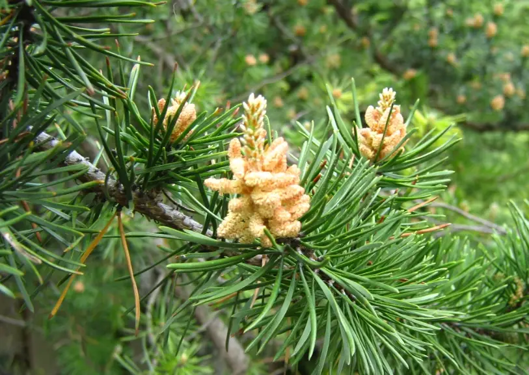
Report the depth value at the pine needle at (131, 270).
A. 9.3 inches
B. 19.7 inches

A

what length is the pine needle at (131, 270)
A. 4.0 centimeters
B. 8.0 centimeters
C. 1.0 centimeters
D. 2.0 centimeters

A

